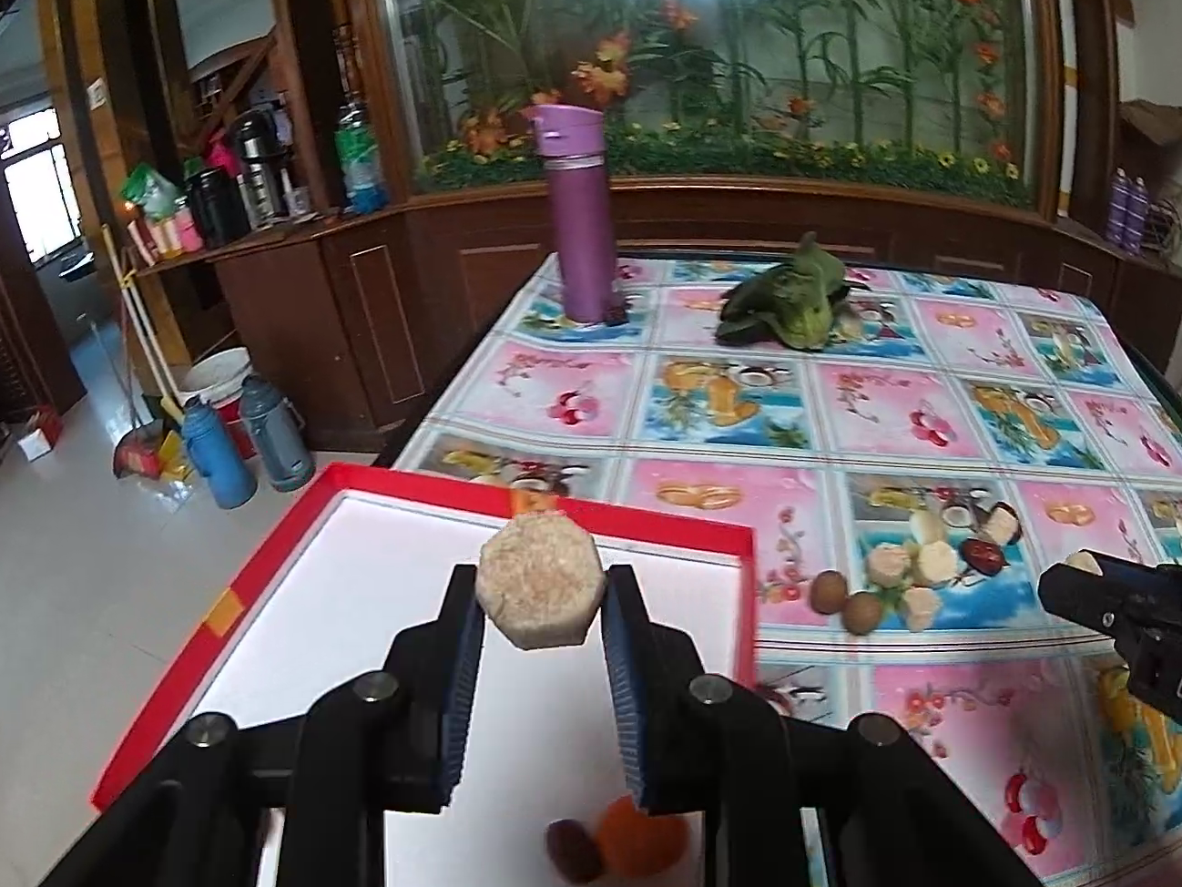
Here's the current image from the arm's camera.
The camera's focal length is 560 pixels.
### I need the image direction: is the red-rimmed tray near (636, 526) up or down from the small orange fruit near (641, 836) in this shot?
up

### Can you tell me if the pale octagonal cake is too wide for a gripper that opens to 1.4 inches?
no

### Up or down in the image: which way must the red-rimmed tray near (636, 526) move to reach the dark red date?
down

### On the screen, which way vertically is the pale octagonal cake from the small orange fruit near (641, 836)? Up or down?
up

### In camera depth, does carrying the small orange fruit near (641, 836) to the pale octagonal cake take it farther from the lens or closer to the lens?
closer

